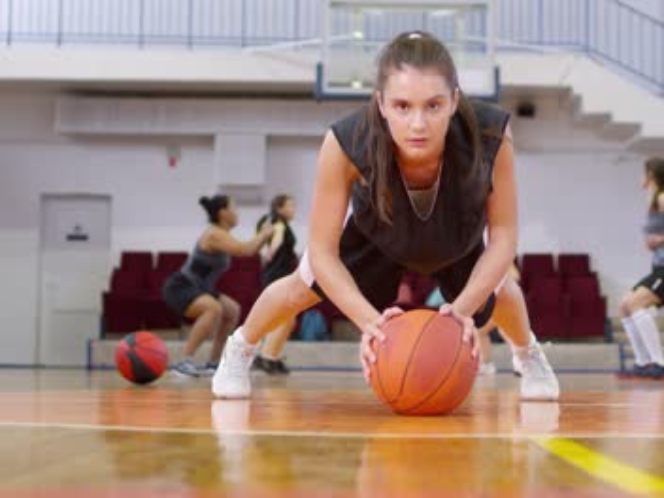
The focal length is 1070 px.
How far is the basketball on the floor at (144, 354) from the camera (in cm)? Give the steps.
Edge pixels: (114, 357), (168, 357)
Physical size ≈ 30.9 cm
Apparent size = 168 - 114 = 54 px
Distance from the camera = focal length * physical size / apparent size = 1070 * 30.9 / 54 = 612.3 cm
